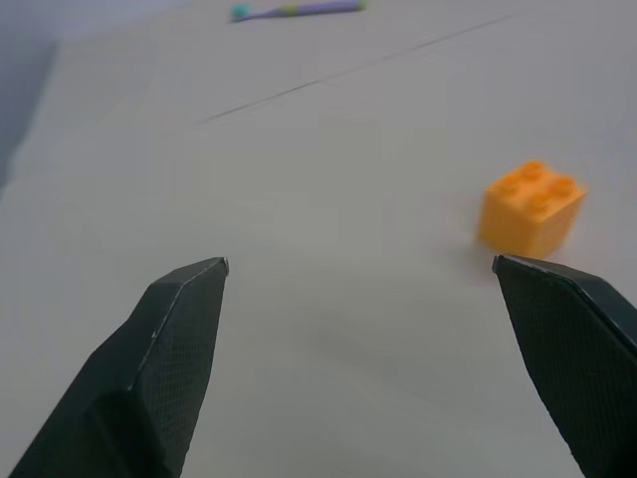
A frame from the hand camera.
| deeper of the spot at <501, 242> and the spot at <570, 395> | The spot at <501, 242>. |
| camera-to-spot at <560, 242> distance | 8.3 in. |
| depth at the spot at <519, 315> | 3.5 in. |
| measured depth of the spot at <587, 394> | 2.6 in. |
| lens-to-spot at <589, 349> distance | 2.6 in. |
